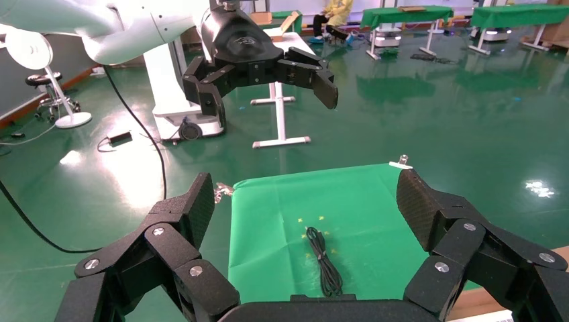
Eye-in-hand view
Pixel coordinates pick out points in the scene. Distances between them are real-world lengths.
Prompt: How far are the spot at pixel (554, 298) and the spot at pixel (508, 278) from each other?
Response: 1.5cm

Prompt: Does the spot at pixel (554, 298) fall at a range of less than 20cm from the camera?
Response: yes

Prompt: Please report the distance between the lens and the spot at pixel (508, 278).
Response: 9.0cm

